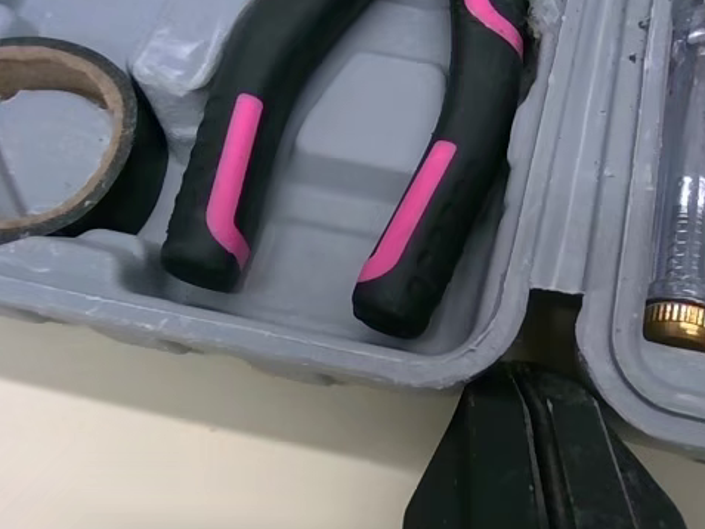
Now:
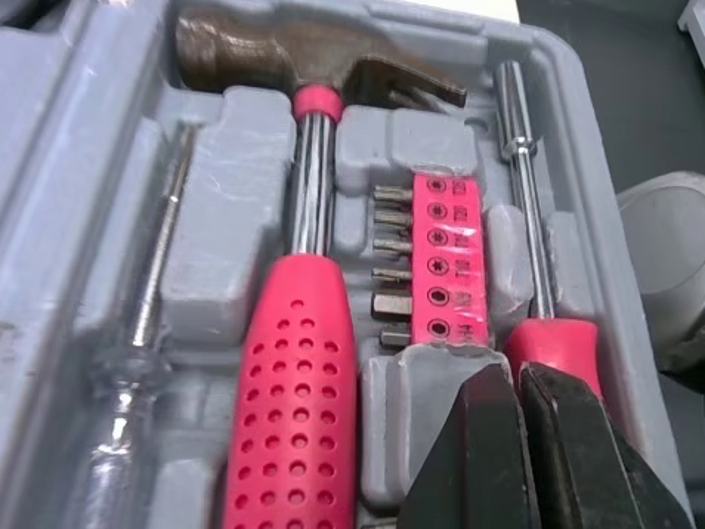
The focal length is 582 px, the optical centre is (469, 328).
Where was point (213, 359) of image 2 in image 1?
out of view
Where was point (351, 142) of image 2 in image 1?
out of view
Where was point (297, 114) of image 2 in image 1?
out of view
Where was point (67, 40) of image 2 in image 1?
out of view
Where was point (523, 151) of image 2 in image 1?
out of view
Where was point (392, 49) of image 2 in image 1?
out of view
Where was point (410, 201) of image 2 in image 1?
out of view
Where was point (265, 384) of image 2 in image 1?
out of view
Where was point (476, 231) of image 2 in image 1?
out of view
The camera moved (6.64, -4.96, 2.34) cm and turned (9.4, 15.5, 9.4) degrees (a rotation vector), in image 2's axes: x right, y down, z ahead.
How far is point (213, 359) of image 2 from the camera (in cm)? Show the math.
Match in image 1: out of view, so can't triangulate
Depth by eye ≈ 11.3 cm
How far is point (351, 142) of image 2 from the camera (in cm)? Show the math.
Match in image 1: out of view, so can't triangulate
Depth by eye ≈ 13.5 cm
